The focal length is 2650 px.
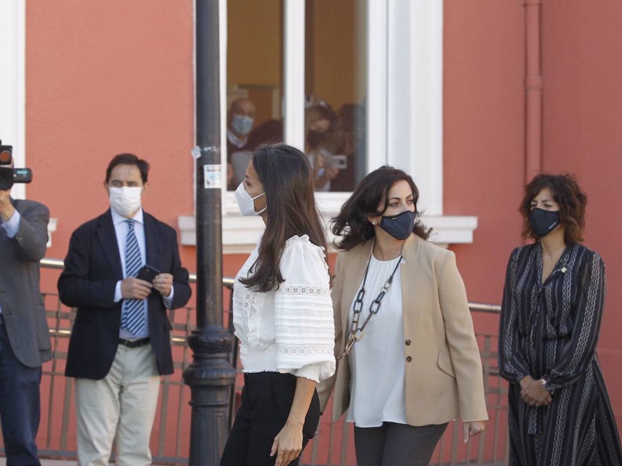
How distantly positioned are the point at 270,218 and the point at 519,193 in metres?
12.7

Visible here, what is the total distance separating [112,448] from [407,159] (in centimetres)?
493

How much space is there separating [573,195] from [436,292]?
2.22 meters

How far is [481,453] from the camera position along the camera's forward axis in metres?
18.5

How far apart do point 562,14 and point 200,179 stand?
887cm

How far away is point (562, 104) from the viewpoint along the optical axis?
71.0 feet

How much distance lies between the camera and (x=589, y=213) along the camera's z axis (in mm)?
21347

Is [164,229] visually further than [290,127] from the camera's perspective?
No

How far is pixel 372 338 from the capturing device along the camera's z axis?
11025 millimetres

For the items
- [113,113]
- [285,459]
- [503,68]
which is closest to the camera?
[285,459]

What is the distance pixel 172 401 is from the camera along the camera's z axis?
1876 centimetres

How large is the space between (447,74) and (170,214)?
338cm

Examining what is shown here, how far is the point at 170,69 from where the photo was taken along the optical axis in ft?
62.1

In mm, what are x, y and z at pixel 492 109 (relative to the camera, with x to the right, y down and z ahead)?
(1482, -1006, 21608)

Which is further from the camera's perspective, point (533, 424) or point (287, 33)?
point (287, 33)

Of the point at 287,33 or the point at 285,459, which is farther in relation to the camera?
the point at 287,33

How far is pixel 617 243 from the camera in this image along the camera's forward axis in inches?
820

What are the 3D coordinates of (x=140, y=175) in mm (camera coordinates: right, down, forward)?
(-906, -305, 14109)

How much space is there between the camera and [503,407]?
19887 mm

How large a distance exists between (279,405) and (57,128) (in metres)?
9.15

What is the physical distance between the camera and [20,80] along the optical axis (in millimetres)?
17764

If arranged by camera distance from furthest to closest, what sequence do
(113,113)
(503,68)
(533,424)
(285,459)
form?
(503,68) > (113,113) > (533,424) > (285,459)

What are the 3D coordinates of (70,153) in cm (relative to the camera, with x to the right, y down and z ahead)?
(-165, -54, 1811)
